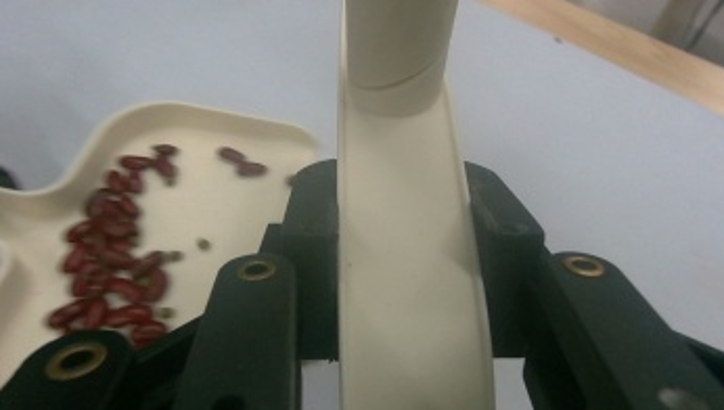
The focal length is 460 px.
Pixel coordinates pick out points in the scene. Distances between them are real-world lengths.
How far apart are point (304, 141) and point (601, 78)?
0.214 metres

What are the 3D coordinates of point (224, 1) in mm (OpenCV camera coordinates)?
(-105, -157, 346)

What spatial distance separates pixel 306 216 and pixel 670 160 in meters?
0.268

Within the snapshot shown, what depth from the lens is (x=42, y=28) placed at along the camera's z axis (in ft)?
1.011

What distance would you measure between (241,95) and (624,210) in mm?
230

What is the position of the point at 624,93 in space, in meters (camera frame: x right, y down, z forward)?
(0.178, -0.076, 0.307)

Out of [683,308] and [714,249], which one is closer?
[683,308]

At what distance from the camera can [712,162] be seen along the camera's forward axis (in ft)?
0.888

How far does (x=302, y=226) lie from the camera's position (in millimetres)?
82

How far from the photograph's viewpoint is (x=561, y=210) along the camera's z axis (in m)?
0.241

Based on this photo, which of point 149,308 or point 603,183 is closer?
point 149,308

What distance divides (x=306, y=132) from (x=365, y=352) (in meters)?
0.197

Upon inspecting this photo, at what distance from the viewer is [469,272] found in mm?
80

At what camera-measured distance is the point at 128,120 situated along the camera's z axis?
0.773 feet

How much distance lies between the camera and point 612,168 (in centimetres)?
26.2

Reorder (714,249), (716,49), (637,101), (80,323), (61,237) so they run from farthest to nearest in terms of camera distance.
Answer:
(716,49) > (637,101) > (714,249) > (61,237) > (80,323)

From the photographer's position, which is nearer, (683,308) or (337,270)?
(337,270)

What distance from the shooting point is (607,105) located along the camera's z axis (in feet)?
0.976

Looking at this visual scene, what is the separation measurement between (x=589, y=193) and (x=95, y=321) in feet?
0.809

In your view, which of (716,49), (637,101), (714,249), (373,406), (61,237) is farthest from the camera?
(716,49)

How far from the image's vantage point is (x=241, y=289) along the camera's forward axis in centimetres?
6.9

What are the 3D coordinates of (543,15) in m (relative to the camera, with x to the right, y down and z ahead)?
(0.159, -0.167, 0.399)
